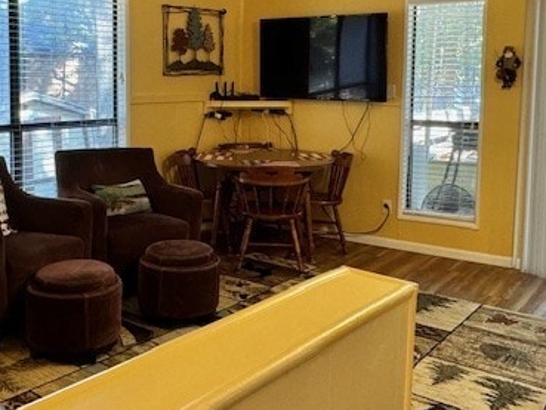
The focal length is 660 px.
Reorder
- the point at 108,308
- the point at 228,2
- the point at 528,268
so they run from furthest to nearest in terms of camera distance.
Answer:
the point at 228,2, the point at 528,268, the point at 108,308

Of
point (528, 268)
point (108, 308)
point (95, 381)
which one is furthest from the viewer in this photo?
point (528, 268)

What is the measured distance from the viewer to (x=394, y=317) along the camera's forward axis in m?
1.28

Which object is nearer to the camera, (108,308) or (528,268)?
(108,308)

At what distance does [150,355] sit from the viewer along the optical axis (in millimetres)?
884

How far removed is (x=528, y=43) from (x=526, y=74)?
222mm

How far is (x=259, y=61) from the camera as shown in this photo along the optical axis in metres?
6.13

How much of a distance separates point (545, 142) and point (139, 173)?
2919 mm

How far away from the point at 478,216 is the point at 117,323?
10.2 ft

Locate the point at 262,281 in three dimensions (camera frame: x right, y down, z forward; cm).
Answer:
(-8, 54, 467)

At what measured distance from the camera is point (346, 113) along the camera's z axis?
19.1 ft

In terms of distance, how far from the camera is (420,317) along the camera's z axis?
4.02 meters

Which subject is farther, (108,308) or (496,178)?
(496,178)

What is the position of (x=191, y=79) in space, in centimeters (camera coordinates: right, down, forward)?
(-72, -111, 577)

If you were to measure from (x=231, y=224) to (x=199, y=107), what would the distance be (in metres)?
1.09

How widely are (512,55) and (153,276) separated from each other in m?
3.09

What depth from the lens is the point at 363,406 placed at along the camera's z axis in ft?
4.03

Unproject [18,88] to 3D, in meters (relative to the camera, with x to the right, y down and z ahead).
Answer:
(-1.73, -0.79, 4.38)

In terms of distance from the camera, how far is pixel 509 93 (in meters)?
5.02

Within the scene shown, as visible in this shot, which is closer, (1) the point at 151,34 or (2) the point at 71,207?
(2) the point at 71,207

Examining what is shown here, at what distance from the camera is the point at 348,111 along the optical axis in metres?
5.80

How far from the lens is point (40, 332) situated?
3176 mm

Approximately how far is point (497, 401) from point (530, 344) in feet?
2.57
